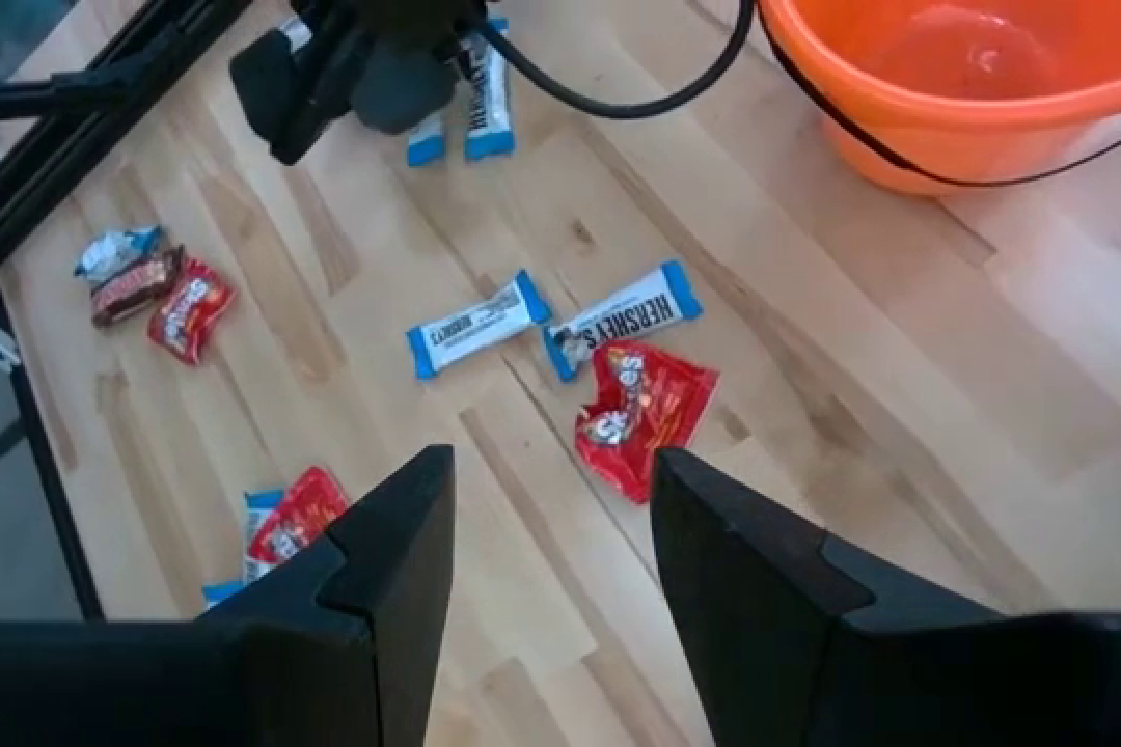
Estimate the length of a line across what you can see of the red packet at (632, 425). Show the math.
True size ≈ 7.6 cm
Edges: (610, 482), (662, 351)
Size in the image = sqrt((662 - 610)^2 + (482 - 351)^2) = 141 px
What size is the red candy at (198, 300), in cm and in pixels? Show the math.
True size ≈ 6.9 cm
Edges: (168, 350), (216, 272)
Size in the image = sqrt((216 - 168)^2 + (350 - 272)^2) = 92 px
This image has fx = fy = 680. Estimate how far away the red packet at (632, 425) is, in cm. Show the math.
Depth = focal length * true size / size in the image = 680 * 7.6 / 141 = 36.7 cm
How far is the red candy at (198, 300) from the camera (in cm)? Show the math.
Depth = focal length * true size / size in the image = 680 * 6.9 / 92 = 51.0 cm
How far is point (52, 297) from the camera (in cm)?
59.4
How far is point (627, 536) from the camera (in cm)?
36.5
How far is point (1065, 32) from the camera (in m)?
0.315
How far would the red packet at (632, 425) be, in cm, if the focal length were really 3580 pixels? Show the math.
Depth = focal length * true size / size in the image = 3580 * 7.6 / 141 = 193.0 cm
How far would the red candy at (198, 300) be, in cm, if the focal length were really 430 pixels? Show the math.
Depth = focal length * true size / size in the image = 430 * 6.9 / 92 = 32.2 cm
